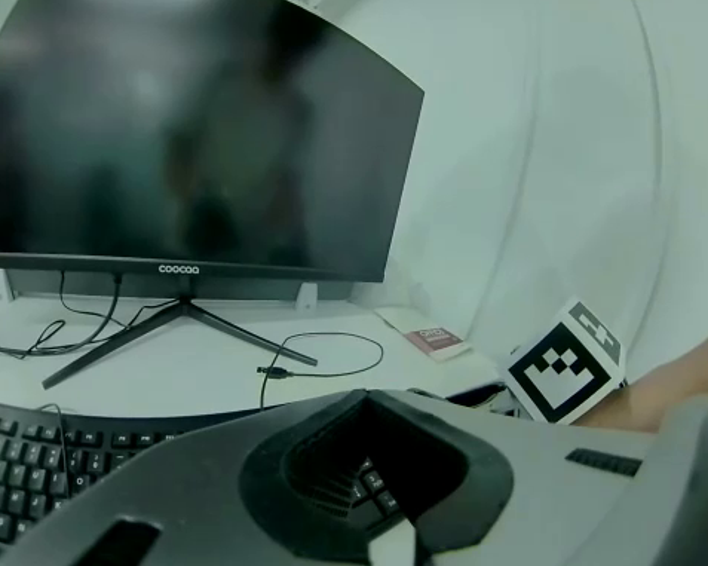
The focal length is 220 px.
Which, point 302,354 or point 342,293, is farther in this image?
point 342,293

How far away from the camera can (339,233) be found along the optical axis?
0.315 m

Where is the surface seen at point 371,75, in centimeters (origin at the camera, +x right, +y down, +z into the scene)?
(2.2, -29.5, 24.9)

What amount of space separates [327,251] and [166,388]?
255 millimetres

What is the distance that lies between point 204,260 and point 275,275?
0.088m

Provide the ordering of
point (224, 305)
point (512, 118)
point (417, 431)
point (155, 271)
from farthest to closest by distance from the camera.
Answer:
point (512, 118) > point (224, 305) > point (155, 271) > point (417, 431)

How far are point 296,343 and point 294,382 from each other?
0.272 ft

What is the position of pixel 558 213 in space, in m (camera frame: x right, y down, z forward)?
(0.407, -0.141, 0.339)

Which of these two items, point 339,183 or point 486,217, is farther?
point 486,217

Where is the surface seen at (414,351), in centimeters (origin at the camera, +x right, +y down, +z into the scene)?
(11.2, 12.7, 39.7)

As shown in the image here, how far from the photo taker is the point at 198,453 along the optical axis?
49 millimetres

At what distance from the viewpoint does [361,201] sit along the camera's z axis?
0.317 metres

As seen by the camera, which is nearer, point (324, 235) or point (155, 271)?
point (155, 271)

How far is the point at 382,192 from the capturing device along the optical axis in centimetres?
33.4

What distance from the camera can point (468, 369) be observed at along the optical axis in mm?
380

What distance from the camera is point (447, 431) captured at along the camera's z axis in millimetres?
65

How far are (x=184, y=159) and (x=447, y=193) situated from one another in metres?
0.584

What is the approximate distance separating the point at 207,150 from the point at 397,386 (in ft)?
1.197

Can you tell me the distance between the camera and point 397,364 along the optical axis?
344mm

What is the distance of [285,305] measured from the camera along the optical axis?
17.30 inches

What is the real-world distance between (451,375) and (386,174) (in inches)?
13.80

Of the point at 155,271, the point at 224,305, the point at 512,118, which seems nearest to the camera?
the point at 155,271

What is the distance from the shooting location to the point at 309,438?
0.065 m
